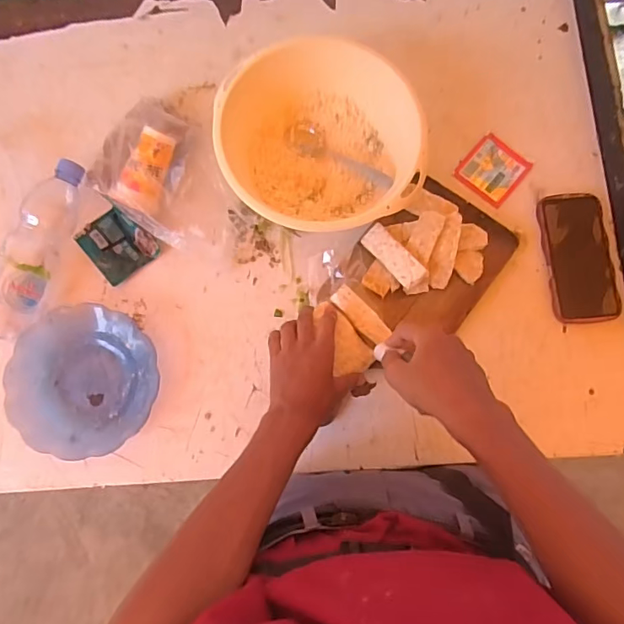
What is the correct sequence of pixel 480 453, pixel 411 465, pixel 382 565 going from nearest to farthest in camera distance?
1. pixel 382 565
2. pixel 480 453
3. pixel 411 465

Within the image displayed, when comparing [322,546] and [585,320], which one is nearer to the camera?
[322,546]

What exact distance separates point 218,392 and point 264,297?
135 millimetres

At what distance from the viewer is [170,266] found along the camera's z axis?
0.67 m

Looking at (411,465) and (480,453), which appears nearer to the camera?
(480,453)

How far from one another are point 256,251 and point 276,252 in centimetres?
2.6

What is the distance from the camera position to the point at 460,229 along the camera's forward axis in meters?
0.61

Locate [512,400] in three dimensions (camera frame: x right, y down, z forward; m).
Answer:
(0.249, 0.110, 0.628)

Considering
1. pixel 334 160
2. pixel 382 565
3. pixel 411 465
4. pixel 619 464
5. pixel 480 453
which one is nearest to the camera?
pixel 382 565

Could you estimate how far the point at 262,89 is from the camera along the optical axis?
0.67 m

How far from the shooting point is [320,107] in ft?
2.23

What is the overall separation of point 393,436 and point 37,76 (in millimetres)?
708

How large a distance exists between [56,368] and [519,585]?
0.56 m

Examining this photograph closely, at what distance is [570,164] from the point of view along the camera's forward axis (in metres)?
0.68

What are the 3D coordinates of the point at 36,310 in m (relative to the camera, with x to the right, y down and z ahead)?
(-0.350, -0.002, 0.642)

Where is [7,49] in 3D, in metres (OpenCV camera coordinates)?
(-0.447, -0.385, 0.741)

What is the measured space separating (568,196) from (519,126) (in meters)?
0.13

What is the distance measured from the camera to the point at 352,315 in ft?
1.98

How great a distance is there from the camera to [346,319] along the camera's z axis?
604 millimetres

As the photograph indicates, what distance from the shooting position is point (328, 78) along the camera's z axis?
26.36 inches

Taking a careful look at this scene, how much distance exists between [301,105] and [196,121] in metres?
0.15

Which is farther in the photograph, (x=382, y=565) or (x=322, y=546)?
(x=322, y=546)

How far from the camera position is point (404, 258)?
61.2 cm
